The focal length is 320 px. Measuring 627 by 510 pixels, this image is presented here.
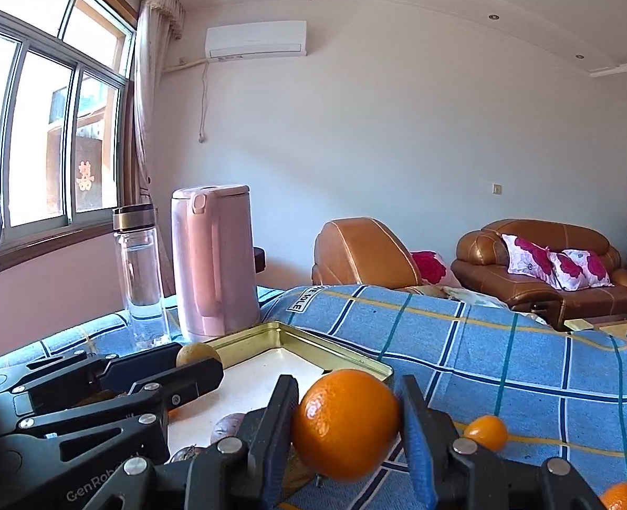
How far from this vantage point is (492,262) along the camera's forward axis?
2201mm

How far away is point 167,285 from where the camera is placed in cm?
229.6

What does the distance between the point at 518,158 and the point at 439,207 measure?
0.993 meters

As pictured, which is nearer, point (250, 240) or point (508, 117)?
point (250, 240)

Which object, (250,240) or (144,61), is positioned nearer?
(250,240)

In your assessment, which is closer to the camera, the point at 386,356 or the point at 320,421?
the point at 320,421

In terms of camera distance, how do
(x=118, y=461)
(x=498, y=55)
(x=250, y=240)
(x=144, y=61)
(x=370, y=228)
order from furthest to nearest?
(x=498, y=55) → (x=144, y=61) → (x=370, y=228) → (x=250, y=240) → (x=118, y=461)

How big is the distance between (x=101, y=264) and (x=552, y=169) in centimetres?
380.1

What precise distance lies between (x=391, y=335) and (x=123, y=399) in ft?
1.156

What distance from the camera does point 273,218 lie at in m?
2.537

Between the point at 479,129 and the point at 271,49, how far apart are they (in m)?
1.872

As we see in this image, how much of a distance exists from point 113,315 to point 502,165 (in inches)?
118.93

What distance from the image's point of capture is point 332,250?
1.659m

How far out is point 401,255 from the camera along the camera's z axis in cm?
133.6

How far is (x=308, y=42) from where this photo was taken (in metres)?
2.260

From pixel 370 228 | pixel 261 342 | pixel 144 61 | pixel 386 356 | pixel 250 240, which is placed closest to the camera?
pixel 386 356

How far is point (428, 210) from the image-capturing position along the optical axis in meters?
2.563

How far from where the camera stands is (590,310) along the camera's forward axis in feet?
5.536

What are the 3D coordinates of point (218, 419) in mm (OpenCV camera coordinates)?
(-97, 156, 276)

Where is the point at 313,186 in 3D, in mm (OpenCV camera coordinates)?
(-8, -540, 2504)

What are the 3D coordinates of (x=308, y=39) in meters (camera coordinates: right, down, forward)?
(-0.087, -1.802, 2.253)

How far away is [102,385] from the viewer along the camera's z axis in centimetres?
13.5

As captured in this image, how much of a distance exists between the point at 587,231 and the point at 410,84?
223.4 centimetres
